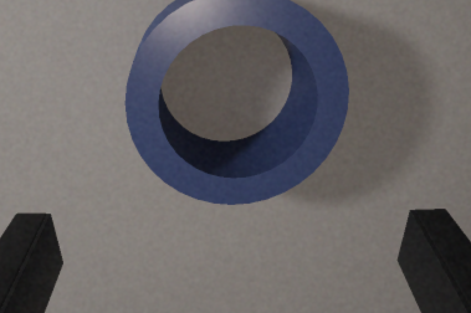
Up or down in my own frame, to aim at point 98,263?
It has to go down to point at point 98,263.
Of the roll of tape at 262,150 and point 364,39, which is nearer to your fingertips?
The roll of tape at 262,150 is the nearer one.
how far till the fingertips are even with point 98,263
Looks like 13 centimeters.
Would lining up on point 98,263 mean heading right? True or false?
False
